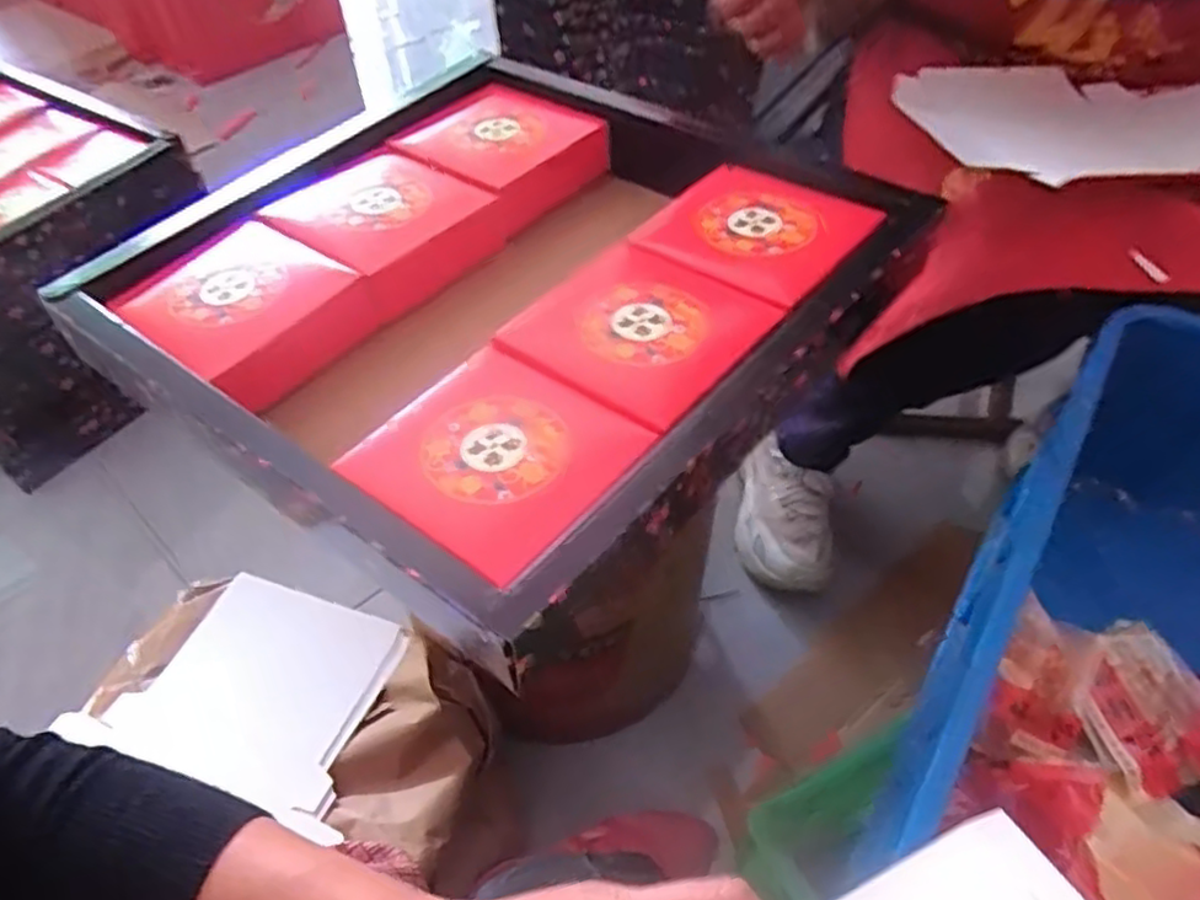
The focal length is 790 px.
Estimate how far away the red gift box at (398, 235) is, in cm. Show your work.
Edge pixels: (259, 212), (507, 238)
True span ≈ 18.8 cm
Span in pixels = √((507 - 259)² + (238 - 212)²) = 249 px
Depth = focal length × true span / span in pixels = 790 × 18.8 / 249 = 59.6 cm
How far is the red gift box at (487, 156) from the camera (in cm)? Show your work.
Edge pixels: (390, 141), (608, 169)
True span ≈ 18.0 cm
Span in pixels = √((608 - 390)² + (169 - 141)²) = 220 px
Depth = focal length × true span / span in pixels = 790 × 18.0 / 220 = 64.6 cm
